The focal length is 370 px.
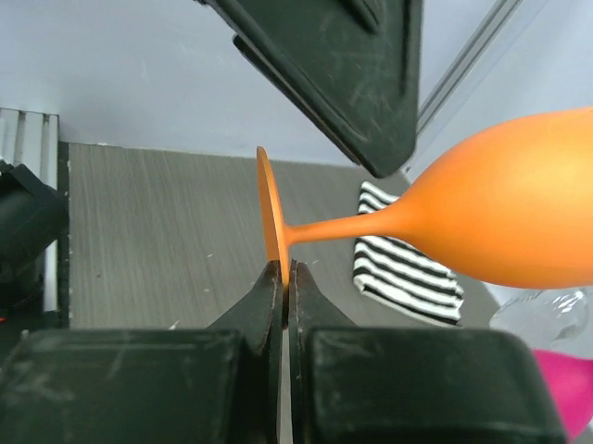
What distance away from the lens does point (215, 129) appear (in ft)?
2.225

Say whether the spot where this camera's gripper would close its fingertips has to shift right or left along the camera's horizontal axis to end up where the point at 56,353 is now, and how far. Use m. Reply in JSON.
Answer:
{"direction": "left", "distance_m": 0.019}

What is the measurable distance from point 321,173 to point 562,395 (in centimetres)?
55.2

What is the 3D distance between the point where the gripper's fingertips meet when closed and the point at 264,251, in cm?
40.0

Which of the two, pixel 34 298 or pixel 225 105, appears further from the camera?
pixel 225 105

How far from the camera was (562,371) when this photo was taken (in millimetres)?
278

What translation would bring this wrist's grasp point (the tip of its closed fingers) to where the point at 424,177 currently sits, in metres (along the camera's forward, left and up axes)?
(0.008, -0.060, 0.039)

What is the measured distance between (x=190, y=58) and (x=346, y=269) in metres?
0.414

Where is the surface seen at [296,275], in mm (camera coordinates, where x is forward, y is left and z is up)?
(122, -2, -16)

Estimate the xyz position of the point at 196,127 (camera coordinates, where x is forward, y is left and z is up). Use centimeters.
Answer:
(65.9, 17.2, 18.0)

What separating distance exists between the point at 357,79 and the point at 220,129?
62.8 centimetres

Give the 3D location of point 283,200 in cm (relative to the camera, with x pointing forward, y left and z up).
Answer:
(64.4, 1.5, 4.6)

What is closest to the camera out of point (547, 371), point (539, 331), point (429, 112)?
point (547, 371)

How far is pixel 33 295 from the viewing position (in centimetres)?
36.6

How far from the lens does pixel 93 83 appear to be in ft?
1.783

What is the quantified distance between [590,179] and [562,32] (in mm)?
688

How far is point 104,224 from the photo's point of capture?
47.0cm

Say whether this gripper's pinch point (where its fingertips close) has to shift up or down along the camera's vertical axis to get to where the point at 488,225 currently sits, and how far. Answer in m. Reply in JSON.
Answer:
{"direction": "up", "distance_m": 0.018}

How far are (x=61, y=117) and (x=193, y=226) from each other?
282mm

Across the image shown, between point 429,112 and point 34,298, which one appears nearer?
point 34,298

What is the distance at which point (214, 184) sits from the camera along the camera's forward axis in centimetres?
60.3

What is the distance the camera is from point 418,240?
154mm

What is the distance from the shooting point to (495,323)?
0.461 m

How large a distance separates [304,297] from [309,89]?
0.055 meters

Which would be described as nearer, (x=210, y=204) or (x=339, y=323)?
(x=339, y=323)

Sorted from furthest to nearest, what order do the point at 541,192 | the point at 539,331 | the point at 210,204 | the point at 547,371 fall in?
the point at 210,204 → the point at 539,331 → the point at 547,371 → the point at 541,192

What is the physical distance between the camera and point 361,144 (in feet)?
0.307
